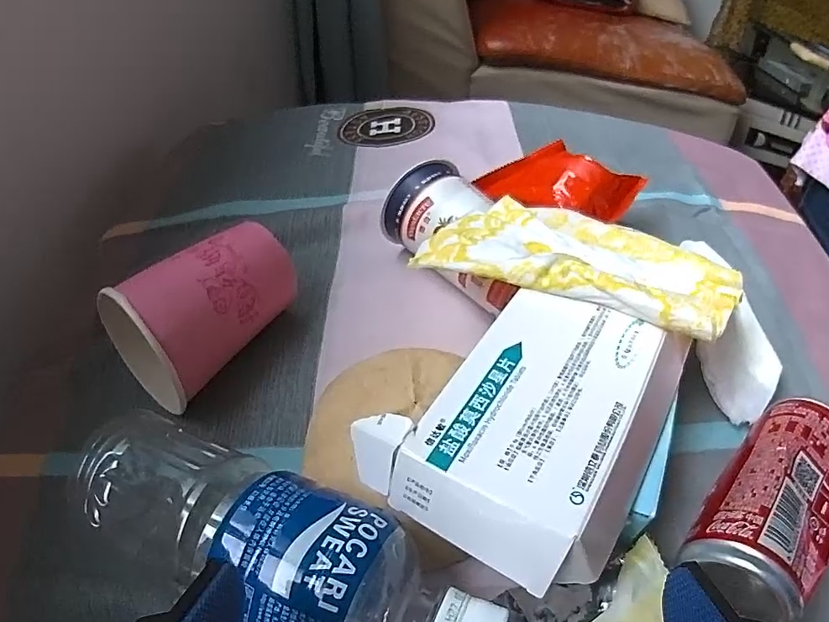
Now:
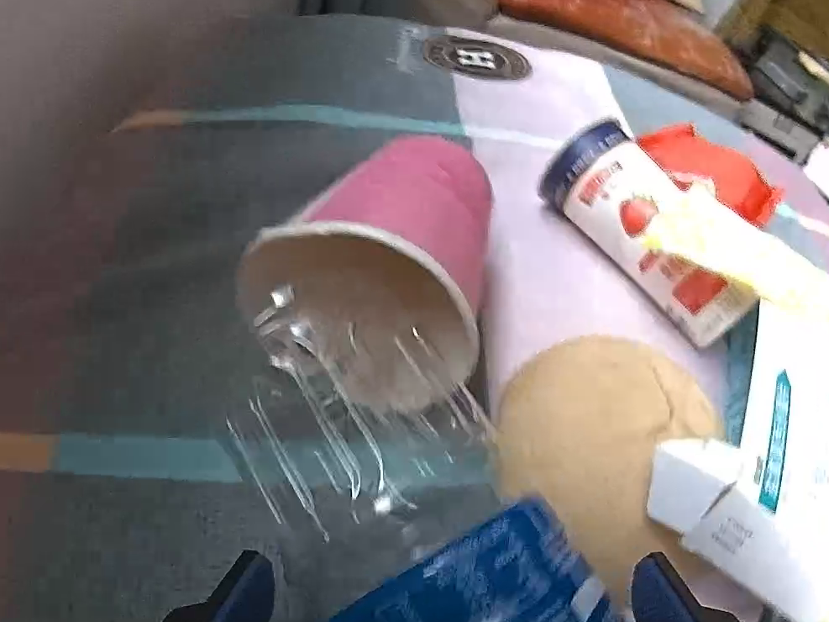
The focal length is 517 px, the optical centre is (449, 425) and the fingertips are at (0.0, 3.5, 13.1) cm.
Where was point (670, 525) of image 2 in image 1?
[377, 490]
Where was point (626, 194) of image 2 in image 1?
[436, 223]
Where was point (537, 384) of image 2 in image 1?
[325, 395]
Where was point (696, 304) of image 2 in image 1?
[504, 303]
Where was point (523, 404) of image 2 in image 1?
[319, 412]
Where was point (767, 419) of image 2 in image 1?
[470, 389]
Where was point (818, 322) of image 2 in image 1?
[593, 295]
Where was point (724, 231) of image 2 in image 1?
[506, 233]
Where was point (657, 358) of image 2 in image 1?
[431, 357]
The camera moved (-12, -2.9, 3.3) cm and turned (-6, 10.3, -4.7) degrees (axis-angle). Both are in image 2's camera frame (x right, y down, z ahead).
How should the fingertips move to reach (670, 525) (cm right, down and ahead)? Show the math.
Match in image 1: (377, 490)
Lens distortion: large, but it has little effect on this depth
Without the rotation = (377, 490) rotated by (6, -10.3, 4.7) degrees = (277, 427)
Shift in x = 277 - 670 = -393 px
Pixels from centre = 277 - 449 = -172 px
Depth = (focal length * move right - pixels from centre * move ahead) / shift = (517 * (-12) - (-172) * 3.3) / (-393) = (-6204 - (-567.6)) / (-393) = -5636.4 / (-393) = 14.3 cm
Right of the camera ≈ 6.6 cm
Down from the camera ≈ 3.0 cm
From the fingertips = (right, down, depth) - fingertips = (6.6, 3.0, 14.3) - (0.0, 3.5, 13.1) = (6.6, -0.5, 1.2) cm
Is that point where the fingertips would close? no
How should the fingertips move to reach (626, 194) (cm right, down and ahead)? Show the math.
Match in image 1: (436, 223)
Lens distortion: too large to triangulate
Depth ≈ 20.3 cm
Right of the camera ≈ 7.8 cm
Down from the camera ≈ -10.2 cm
From the fingertips = (right, down, depth) - fingertips = (7.8, -10.2, 20.3) - (0.0, 3.5, 13.1) = (7.8, -13.7, 7.2) cm
Is that point where the fingertips would close? no
